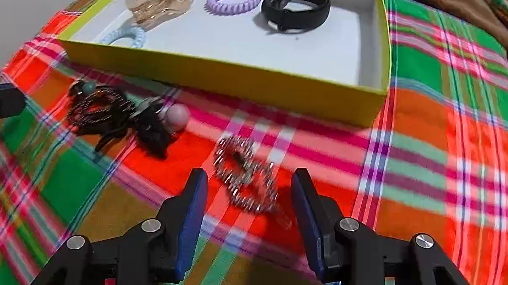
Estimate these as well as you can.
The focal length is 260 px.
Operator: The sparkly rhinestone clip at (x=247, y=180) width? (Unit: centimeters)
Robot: 2.6
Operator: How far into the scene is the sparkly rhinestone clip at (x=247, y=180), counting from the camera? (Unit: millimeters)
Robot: 133
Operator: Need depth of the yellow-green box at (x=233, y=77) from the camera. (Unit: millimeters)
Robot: 152
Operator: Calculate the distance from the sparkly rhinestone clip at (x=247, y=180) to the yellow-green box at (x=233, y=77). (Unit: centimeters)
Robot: 6.0
